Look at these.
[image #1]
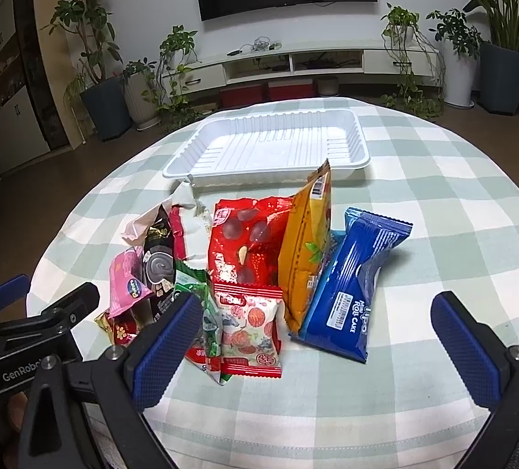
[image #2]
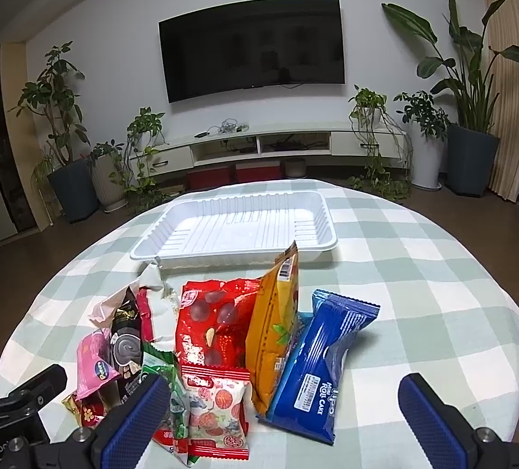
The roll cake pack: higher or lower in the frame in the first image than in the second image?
higher
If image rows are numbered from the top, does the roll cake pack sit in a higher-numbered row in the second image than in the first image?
yes
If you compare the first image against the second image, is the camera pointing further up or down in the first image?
down
